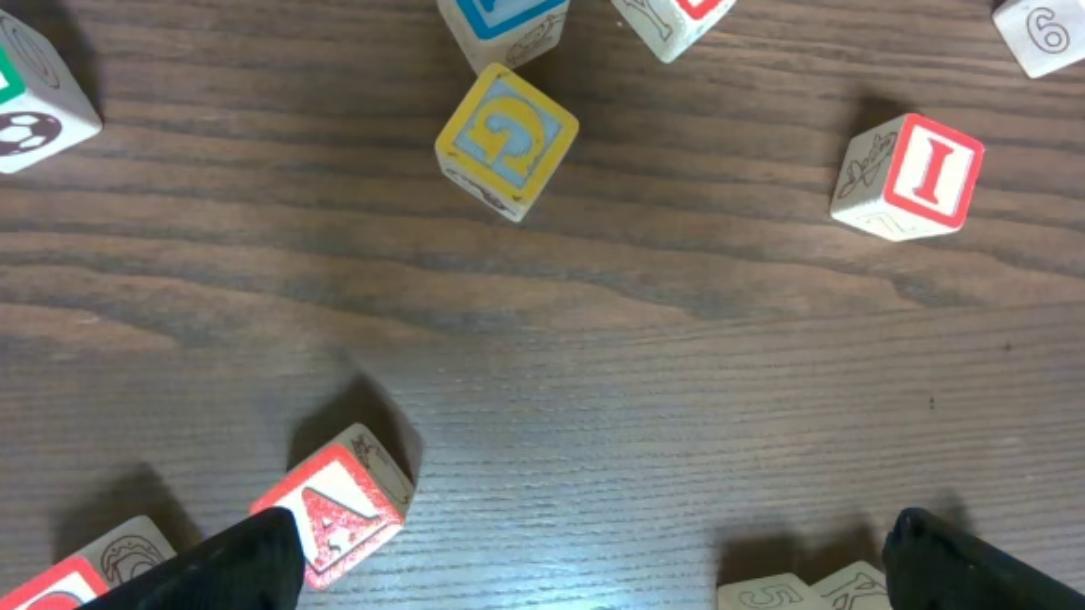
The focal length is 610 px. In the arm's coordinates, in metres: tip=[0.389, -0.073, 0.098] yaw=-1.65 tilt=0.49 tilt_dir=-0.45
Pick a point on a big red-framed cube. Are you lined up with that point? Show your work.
Big red-framed cube: pixel (69, 583)
Going straight down, the gripper lands at: (524, 431)
Offset right in the picture ≈ -0.117 m
Offset up in the picture ≈ -0.031 m
Picture right, in the arm's axes = (cos(yaw), sin(yaw)) = (cos(-1.65), sin(-1.65)) = (-0.079, -0.997)
Picture up, in the arm's axes = (-sin(yaw), cos(yaw)) = (0.997, -0.079)
Move = offset right · picture right + offset up · picture up = -0.117 · (-0.079, -0.997) + (-0.031) · (0.997, -0.079) = (-0.022, 0.119) m
New position = tip + move = (0.389, -0.073) + (-0.022, 0.119) = (0.367, 0.046) m
Length of the move = √((-0.022)² + 0.119²) = 0.121 m
Lined up (within 0.02 m)? 0.121 ≥ 0.02, so no
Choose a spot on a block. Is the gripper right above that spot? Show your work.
Block: pixel (912, 160)
Going straight down, the gripper lands at: (524, 431)
Offset right in the picture ≈ 0.116 m
Offset up in the picture ≈ 0.087 m
Picture right, in the arm's axes = (cos(yaw), sin(yaw)) = (cos(-1.65), sin(-1.65)) = (-0.079, -0.997)
Picture up, in the arm's axes = (-sin(yaw), cos(yaw)) = (0.997, -0.079)
Move = offset right · picture right + offset up · picture up = 0.116 · (-0.079, -0.997) + 0.087 · (0.997, -0.079) = (0.078, -0.123) m
New position = tip + move = (0.389, -0.073) + (0.078, -0.123) = (0.467, -0.196) m
Length of the move = √(0.078² + (-0.123)²) = 0.146 m
Lined up (within 0.02 m)? 0.146 ≥ 0.02, so no
